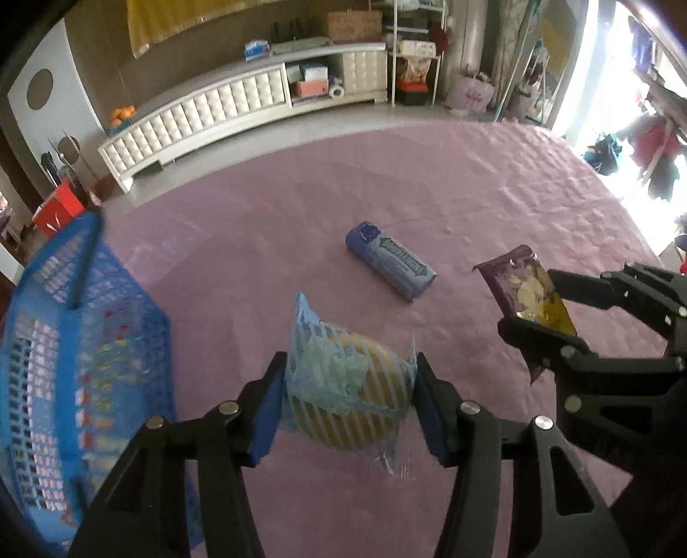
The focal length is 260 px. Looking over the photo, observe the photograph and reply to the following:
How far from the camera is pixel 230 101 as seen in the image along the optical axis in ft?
3.287

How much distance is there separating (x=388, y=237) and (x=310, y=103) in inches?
54.65

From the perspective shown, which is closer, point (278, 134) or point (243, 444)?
point (243, 444)

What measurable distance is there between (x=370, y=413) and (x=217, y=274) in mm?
195

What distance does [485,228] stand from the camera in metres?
0.239

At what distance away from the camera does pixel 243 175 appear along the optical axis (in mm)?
297

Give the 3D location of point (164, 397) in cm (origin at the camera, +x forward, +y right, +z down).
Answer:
(15.8, -14.6, 8.7)

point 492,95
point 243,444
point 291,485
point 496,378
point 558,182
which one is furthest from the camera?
point 492,95

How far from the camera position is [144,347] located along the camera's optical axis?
153 mm

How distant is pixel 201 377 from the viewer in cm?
17.8

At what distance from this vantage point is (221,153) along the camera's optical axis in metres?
1.124

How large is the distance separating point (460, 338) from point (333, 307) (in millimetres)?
101

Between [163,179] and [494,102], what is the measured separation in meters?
2.036

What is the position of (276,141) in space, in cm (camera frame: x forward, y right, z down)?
(112.8, -35.2, -72.2)

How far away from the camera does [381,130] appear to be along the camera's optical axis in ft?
1.106

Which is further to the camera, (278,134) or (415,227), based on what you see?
(278,134)

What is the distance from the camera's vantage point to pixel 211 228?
0.255 meters

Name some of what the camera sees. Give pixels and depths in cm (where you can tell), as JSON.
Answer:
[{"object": "blue-and-yellow striped snack packet", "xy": [348, 386], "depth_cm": 10.0}, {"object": "blue plastic basket", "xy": [65, 344]}, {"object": "blue gum pack", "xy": [389, 266], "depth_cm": 20.2}]
